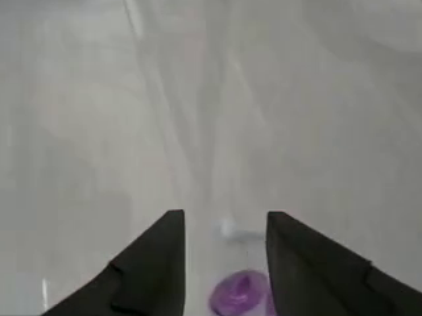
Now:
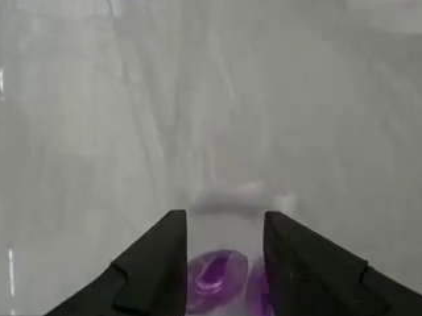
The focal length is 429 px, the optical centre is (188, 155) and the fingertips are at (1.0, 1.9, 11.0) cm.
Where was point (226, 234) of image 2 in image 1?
[251, 257]
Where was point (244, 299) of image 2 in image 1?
[264, 308]
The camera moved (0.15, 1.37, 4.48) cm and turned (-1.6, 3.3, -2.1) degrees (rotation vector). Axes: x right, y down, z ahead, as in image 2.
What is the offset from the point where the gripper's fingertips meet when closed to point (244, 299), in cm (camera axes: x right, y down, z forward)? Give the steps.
Match in image 1: (264, 308)
Lens distortion: small
Without the rotation = (264, 308) rotated by (1.6, -3.3, 2.1) degrees = (233, 296)
Shift in x = 233 - 244 = -11 px
Pixels from centre = 233 - 188 = 45 px
Depth = (focal length * move right - pixels from centre * move ahead) / shift = (429 * 0.15 - 45 * 4.48) / (-11) = (64.35 - 201.6) / (-11) = -137.25 / (-11) = 12.5 cm
Right of the camera = (x - centre x) * depth / focal length = (244 - 188) * 12.5 / 429 = 1.6 cm
Down from the camera = (y - centre y) * depth / focal length = (299 - 155) * 12.5 / 429 = 4.2 cm
From the fingertips = (right, down, depth) - fingertips = (1.6, 4.2, 12.5) - (1.0, 1.9, 11.0) = (0.6, 2.3, 1.5) cm
Between the fingers? no
